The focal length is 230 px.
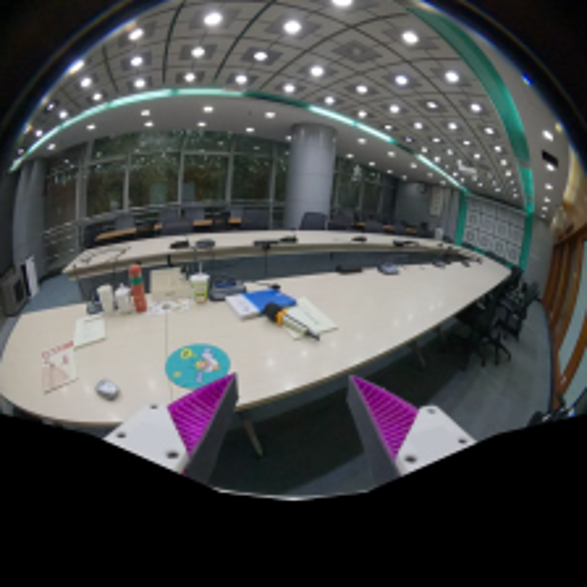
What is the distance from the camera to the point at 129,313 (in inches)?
35.01

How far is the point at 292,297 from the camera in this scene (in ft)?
4.03

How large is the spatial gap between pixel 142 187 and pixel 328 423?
18.574 feet

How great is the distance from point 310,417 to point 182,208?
5.17 meters

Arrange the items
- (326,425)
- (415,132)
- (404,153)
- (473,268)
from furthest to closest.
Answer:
(404,153)
(415,132)
(473,268)
(326,425)

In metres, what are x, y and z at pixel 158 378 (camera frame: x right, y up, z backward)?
(-0.418, -0.266, -0.581)

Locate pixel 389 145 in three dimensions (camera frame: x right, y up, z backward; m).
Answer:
(2.415, 3.735, -4.549)

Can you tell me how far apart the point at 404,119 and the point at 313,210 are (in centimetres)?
282.5

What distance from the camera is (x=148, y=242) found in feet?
7.42

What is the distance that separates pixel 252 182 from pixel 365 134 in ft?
10.41

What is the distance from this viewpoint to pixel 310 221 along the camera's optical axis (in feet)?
13.79

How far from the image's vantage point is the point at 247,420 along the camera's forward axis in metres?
1.09

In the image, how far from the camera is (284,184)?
240.95 inches

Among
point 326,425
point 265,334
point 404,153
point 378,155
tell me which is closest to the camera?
point 265,334

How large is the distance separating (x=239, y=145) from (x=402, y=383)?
6062 mm

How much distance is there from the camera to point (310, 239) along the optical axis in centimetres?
285.8

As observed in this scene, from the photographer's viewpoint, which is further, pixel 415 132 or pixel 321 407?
pixel 415 132

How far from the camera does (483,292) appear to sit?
1.73 m

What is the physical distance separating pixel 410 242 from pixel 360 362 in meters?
3.70

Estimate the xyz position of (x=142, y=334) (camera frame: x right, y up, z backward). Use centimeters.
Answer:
(-60.8, -16.7, -76.6)

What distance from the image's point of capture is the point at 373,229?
4.29 meters

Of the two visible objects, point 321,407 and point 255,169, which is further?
point 255,169
